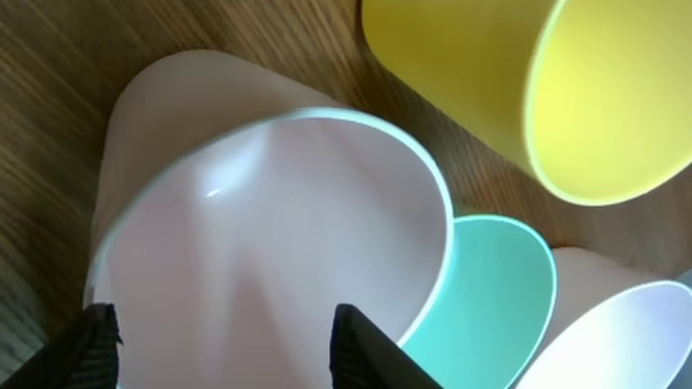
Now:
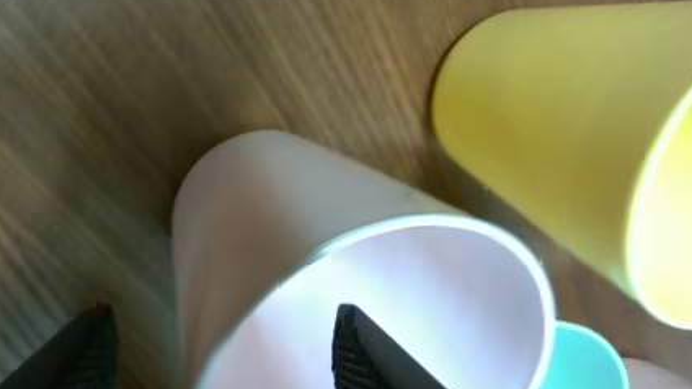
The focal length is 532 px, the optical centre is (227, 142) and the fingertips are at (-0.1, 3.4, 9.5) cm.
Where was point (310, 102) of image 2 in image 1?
[238, 20]
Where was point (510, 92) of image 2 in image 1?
out of view
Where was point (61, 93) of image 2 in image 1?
out of view
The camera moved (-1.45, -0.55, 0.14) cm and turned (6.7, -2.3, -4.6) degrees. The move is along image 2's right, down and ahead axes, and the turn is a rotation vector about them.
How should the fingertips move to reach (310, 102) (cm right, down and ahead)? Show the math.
In image 1: (238, 20)
Lens distortion: small
With the camera's turn undone = (238, 20) rotated by (-6.7, 2.3, 4.6) degrees = (266, 86)
Parallax in x = 266 - 310 = -44 px
Pixels from centre = 266 - 227 = 39 px
Depth = (focal length · move right - pixels from centre · move ahead) / parallax = (532 · (-1.45) - 39 · 0.14) / (-44) = (-771.4 - 5.46) / (-44) = -776.86 / (-44) = 17.7 cm
Right of the camera = (x - centre x) · depth / focal length = (310 - 227) · 17.7 / 532 = 2.8 cm
Down from the camera = (y - centre y) · depth / focal length = (102 - 142) · 17.7 / 532 = -1.3 cm
Offset = (right, down, depth) - fingertips = (2.8, -1.3, 17.7) - (-0.1, 3.4, 9.5) = (2.9, -4.7, 8.2) cm
If I closed now, would that point be between the fingertips? no
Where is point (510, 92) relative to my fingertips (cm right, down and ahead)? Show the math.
In image 1: out of view, so can't triangulate
Depth ≈ 14.2 cm
Right of the camera = (x - centre x) · depth / focal length = (510 - 227) · 14.2 / 532 = 7.6 cm
Down from the camera = (y - centre y) · depth / focal length = (92 - 142) · 14.2 / 532 = -1.3 cm
Offset = (right, down, depth) - fingertips = (7.6, -1.3, 14.2) - (-0.1, 3.4, 9.5) = (7.7, -4.7, 4.7) cm
If I closed now, would that point be between the fingertips? no
